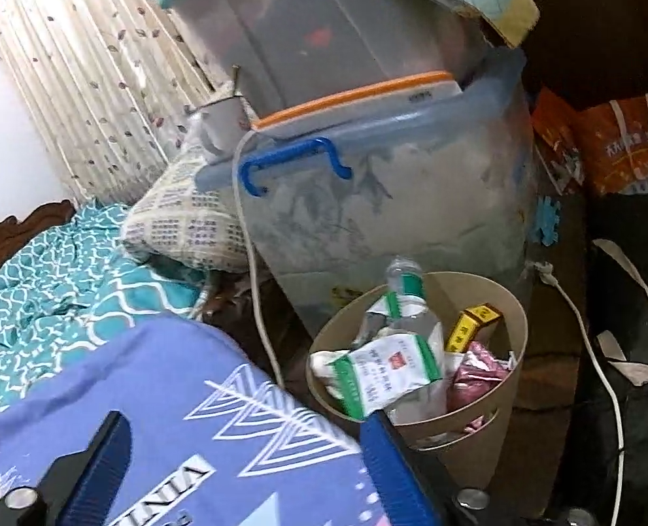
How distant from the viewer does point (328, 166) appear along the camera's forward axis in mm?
470

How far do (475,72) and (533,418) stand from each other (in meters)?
0.45

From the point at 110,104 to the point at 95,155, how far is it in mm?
444

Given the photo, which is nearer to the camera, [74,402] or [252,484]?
[252,484]

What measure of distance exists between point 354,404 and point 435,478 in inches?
10.27

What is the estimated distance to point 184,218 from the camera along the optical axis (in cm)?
68.8

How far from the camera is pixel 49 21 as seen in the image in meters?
1.40

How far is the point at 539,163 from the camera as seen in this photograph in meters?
0.91

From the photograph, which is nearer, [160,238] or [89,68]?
[160,238]

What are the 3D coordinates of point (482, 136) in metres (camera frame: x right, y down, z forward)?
(0.166, -0.132, 0.379)

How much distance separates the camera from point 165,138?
5.157 ft

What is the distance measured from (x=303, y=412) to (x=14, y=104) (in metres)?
2.76

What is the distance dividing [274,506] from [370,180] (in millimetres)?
345

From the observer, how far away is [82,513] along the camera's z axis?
60 mm

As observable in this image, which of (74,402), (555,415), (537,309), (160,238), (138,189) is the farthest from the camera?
(138,189)

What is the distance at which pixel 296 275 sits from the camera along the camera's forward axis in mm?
633

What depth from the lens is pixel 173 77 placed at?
1.33 metres

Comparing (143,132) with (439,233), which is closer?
(439,233)

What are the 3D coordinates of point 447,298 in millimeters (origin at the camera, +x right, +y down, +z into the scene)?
(142, 37, 443)

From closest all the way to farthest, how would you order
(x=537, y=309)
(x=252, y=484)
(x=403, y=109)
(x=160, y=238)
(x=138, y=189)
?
(x=252, y=484) < (x=403, y=109) < (x=537, y=309) < (x=160, y=238) < (x=138, y=189)

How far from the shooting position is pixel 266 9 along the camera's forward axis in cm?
44.1

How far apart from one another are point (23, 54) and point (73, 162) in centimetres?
80.4

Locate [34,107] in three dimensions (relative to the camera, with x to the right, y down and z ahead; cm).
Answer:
(-170.9, -106.2, 190.0)
